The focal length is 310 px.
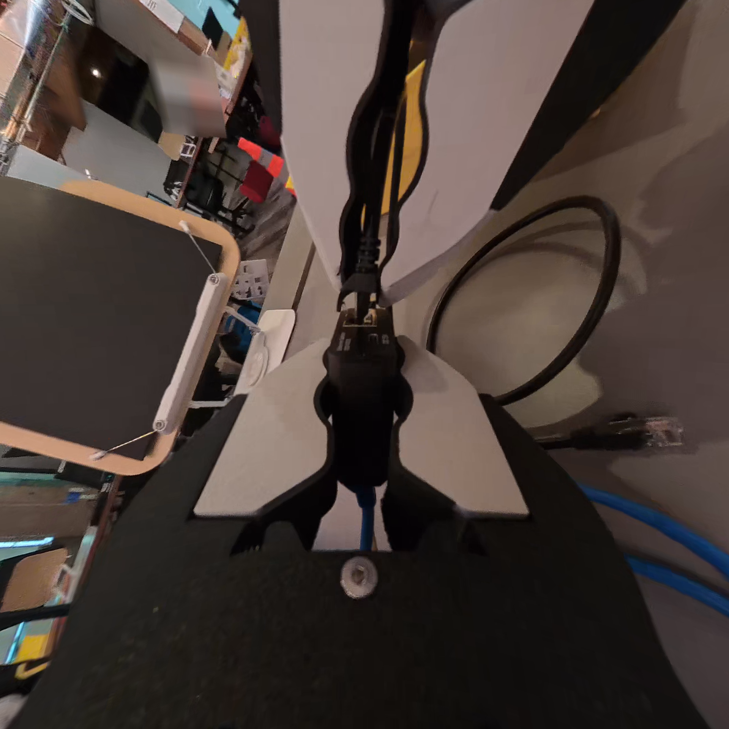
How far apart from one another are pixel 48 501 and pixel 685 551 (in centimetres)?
627.1

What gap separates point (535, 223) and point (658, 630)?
8.95 inches

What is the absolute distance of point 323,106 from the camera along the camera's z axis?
0.081m

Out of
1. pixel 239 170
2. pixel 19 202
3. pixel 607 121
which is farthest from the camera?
pixel 239 170

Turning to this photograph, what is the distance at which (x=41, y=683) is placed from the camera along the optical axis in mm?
42

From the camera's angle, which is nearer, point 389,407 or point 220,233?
point 389,407

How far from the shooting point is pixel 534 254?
0.211 m

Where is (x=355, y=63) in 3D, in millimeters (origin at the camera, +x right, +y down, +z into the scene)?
(-2, -72, 73)

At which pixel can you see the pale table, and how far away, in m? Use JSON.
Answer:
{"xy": [650, 315], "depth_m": 0.154}

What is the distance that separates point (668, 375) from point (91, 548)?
2660mm

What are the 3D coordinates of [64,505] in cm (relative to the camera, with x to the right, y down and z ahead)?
(-414.4, 195.5, 422.8)

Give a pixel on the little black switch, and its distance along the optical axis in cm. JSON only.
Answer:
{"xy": [365, 394], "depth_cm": 9.7}

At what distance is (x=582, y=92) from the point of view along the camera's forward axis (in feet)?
0.209

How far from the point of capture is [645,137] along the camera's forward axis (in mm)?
179

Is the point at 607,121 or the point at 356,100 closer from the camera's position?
the point at 356,100

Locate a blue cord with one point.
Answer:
[365, 520]

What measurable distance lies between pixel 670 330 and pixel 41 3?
6636mm

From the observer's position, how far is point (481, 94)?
0.069 meters

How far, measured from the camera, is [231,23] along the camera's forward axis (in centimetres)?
401.2

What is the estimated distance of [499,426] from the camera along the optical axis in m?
0.082

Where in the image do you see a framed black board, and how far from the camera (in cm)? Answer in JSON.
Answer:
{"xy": [98, 315], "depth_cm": 37.9}
